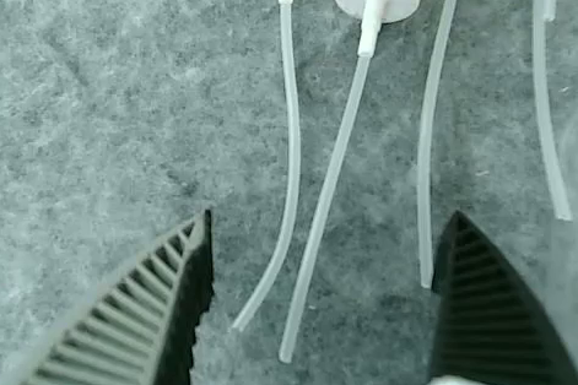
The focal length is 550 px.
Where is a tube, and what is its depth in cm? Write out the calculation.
Location: (351, 110)
Edges: (283, 360), (364, 56)
Size in pixels = sqrt((364 - 283)^2 + (360 - 56)^2) = 315 px
Physical size ≈ 8.1 cm
Depth = focal length * physical size / size in pixels = 550 * 8.1 / 315 = 14.1 cm
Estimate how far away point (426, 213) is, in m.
0.140
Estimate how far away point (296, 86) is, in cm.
14.9
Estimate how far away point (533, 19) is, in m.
0.149
